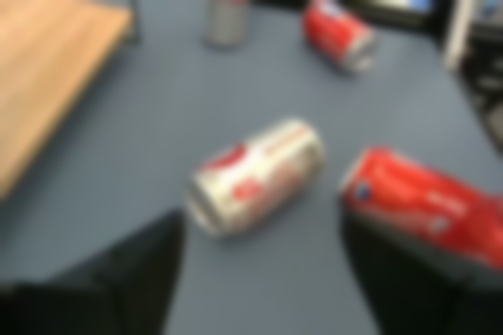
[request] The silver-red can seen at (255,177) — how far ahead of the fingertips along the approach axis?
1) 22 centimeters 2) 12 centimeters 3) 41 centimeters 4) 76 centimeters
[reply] 2)
